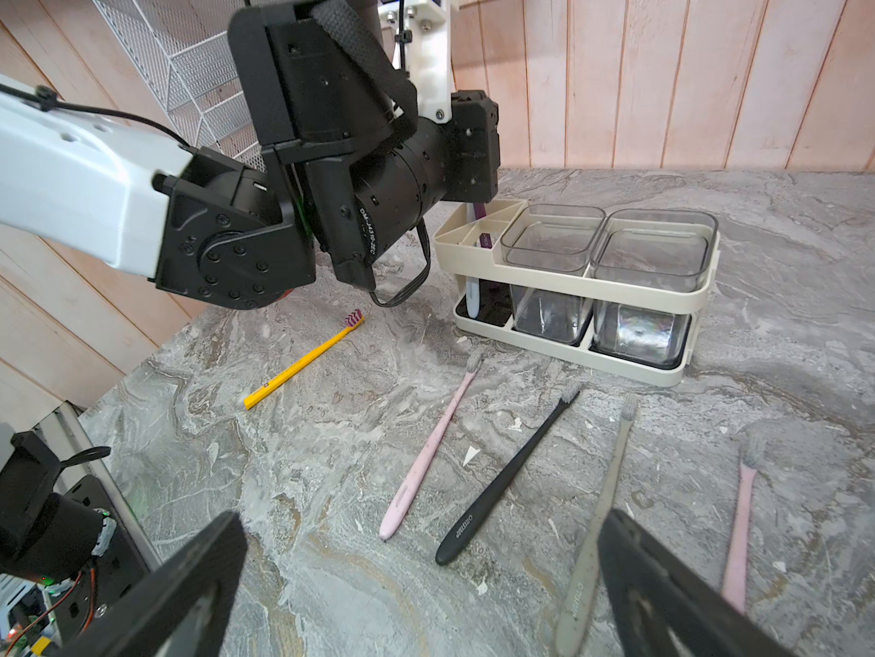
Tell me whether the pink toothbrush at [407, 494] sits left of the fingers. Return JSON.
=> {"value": true}
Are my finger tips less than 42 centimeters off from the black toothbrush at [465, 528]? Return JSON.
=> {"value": true}
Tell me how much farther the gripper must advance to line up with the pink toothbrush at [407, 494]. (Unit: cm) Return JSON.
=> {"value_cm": 16.1}
